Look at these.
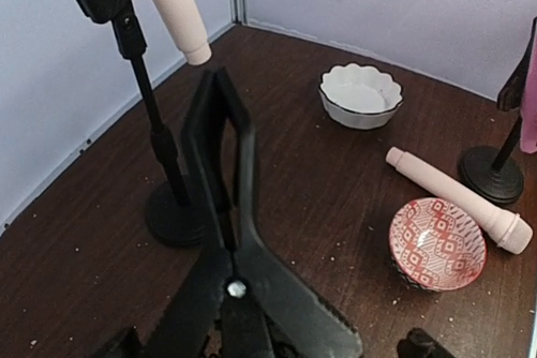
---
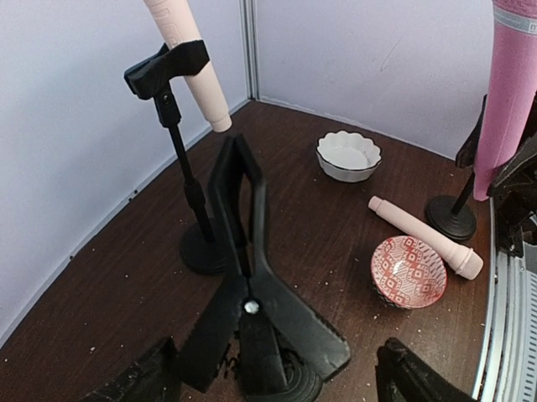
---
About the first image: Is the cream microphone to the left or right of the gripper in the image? right
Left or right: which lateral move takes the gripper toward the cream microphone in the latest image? right
